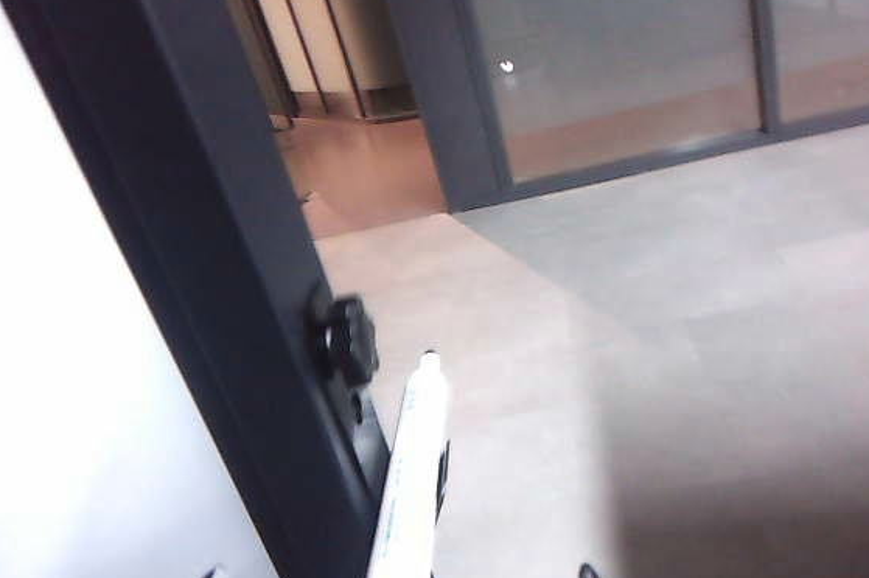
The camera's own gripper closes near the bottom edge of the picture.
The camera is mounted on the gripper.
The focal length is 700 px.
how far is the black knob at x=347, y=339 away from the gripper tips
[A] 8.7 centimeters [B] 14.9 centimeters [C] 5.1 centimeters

[A] 8.7 centimeters

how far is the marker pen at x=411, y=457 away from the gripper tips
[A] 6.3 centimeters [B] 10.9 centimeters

[B] 10.9 centimeters

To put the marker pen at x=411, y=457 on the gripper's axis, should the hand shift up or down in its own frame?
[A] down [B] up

[A] down

